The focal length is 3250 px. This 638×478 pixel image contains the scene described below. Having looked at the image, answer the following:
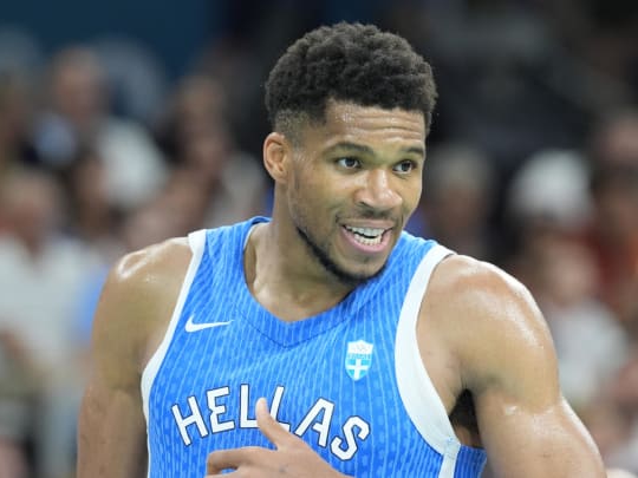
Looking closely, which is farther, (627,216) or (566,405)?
(627,216)

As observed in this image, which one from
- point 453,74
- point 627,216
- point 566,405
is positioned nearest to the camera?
point 566,405

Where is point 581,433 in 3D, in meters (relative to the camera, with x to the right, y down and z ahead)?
(0.64, 0.48, 7.95)

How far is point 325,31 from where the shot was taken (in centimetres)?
837

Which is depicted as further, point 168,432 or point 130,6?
point 130,6

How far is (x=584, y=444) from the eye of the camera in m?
7.91

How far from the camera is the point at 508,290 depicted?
817 centimetres

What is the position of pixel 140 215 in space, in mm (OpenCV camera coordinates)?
(-1012, -134, 18377)

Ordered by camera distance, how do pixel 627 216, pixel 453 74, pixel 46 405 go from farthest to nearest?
pixel 453 74 > pixel 627 216 > pixel 46 405

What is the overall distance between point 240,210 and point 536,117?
483 centimetres

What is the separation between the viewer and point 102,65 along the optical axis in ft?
78.6

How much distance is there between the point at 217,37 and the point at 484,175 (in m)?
4.09

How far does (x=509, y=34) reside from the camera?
24.1m

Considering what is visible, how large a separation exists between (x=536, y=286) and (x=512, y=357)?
1053 cm

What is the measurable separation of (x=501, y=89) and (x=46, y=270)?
6639mm

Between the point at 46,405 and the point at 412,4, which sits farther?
the point at 412,4

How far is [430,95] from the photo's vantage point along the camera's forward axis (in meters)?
8.30

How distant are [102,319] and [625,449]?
748cm

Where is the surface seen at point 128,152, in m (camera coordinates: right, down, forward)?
(-1.24, -0.56, 21.08)

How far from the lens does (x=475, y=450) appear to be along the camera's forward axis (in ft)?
27.3

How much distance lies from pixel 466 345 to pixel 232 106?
47.8 feet

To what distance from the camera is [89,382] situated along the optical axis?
360 inches

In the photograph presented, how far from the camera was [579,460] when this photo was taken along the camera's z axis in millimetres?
7866
